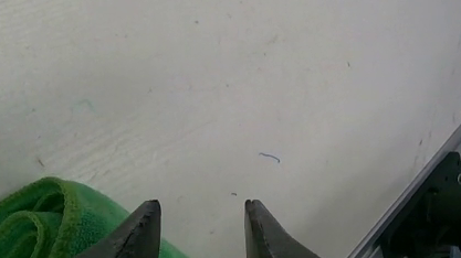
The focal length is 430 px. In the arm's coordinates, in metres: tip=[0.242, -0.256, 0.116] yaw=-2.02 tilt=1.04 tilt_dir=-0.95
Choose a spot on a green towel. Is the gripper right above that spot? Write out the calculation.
Green towel: at (51, 218)
Where the gripper would land: (79, 180)
Offset right in the picture: about -0.024 m
Offset up in the picture: about -0.014 m
Picture right, in the arm's axes = (cos(yaw), sin(yaw)) = (cos(-2.02), sin(-2.02)) = (-0.434, -0.901)
Picture up, in the arm's axes = (-sin(yaw), cos(yaw)) = (0.901, -0.434)
Move = offset right * picture right + offset up * picture up = -0.024 * (-0.434, -0.901) + (-0.014) * (0.901, -0.434) = (-0.002, 0.028) m
New position = tip + move = (0.242, -0.256) + (-0.002, 0.028) = (0.240, -0.228) m
Length of the move = sqrt((-0.002)^2 + 0.028^2) = 0.028 m
Lined up (within 0.02 m)? 0.028 >= 0.02, so no
